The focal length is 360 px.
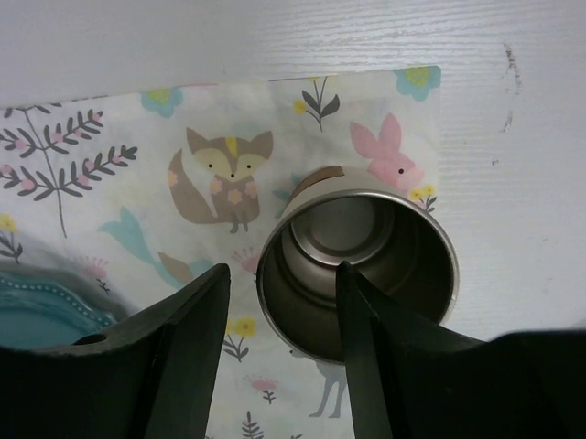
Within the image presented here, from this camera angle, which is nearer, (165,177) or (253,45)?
(253,45)

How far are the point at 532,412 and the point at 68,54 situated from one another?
244 mm

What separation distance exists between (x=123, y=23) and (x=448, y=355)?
8.64 inches

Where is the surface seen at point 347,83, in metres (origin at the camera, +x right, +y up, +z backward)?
(0.028, 0.075, -0.195)

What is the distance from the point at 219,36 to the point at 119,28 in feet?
0.176

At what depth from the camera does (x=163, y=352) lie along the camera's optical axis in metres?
0.074

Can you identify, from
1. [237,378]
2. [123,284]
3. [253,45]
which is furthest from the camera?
[237,378]

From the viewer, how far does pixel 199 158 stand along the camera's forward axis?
21.1cm

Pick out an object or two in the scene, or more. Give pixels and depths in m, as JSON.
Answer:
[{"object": "steel-lined cup", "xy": [394, 265], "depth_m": 0.195}]

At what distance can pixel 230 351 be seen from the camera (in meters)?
0.253

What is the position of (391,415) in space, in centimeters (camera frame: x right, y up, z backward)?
(1.8, -3.5, -6.5)

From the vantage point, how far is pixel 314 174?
208 millimetres

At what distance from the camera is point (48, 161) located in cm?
21.5

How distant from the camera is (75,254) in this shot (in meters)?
0.233

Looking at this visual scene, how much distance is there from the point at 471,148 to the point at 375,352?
168mm

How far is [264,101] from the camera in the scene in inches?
7.84

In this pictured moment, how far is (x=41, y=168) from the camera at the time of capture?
0.217m
